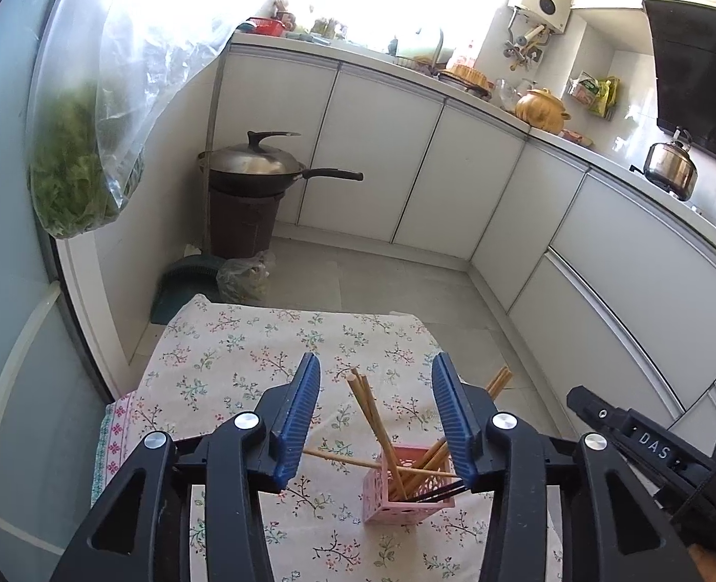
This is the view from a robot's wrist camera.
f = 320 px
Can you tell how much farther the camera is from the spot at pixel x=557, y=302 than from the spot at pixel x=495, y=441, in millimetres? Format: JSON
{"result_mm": 827}
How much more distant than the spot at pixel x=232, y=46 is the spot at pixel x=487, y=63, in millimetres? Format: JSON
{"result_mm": 536}
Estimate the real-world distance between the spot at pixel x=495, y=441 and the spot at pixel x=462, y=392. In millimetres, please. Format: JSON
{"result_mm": 22}
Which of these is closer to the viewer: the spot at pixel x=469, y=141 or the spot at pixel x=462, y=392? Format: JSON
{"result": "spot at pixel x=462, y=392"}
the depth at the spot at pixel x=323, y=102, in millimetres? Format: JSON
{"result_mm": 958}
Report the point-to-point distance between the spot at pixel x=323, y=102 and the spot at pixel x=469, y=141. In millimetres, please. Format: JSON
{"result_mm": 584}
